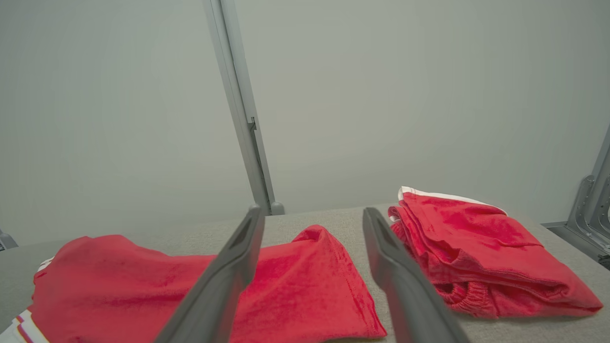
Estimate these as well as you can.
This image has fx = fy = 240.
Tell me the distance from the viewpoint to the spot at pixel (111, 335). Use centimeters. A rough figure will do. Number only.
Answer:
20
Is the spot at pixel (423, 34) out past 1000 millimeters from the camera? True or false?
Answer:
False
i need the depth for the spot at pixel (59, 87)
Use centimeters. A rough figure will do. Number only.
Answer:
67
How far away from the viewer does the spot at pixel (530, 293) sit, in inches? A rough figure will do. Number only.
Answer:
7
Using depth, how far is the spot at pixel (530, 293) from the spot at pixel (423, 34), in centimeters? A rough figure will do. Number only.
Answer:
59
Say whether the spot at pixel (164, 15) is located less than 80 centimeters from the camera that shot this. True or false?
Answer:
True
